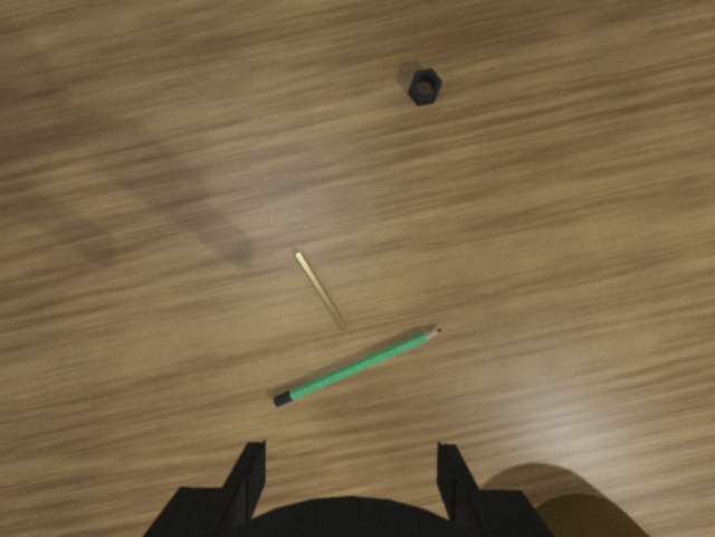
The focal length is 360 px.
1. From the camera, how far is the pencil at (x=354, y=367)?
9.8 inches
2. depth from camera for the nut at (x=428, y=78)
9.5 inches
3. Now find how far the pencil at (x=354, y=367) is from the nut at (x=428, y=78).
8.0 inches
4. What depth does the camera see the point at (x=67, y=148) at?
9.8 inches
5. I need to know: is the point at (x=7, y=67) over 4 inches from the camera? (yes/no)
yes
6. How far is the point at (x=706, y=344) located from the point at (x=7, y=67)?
20.7 inches
